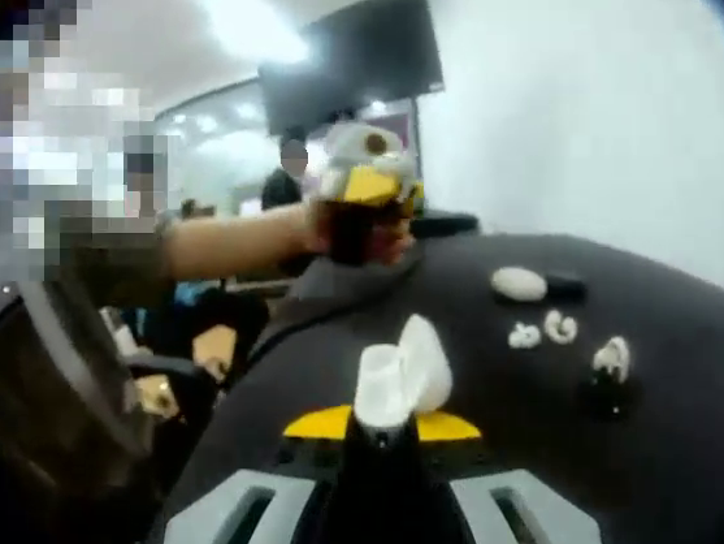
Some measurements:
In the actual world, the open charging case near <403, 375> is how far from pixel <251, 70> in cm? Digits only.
303.1

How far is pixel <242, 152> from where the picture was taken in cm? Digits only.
230.7

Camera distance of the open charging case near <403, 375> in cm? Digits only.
10.7

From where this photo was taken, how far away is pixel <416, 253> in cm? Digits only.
52.1

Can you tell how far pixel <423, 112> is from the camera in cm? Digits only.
189.4

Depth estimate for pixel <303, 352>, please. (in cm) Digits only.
20.1

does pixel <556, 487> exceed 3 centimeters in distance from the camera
Yes

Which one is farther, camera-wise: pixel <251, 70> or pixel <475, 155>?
pixel <251, 70>

